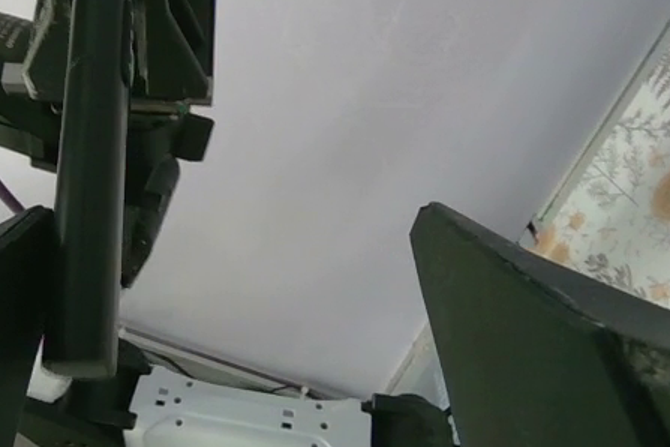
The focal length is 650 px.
Looking at the image, how far left or right of the fingertips is the black bar at pixel (x=81, y=344)? Tell me briefly.
28 millimetres to the left, approximately.
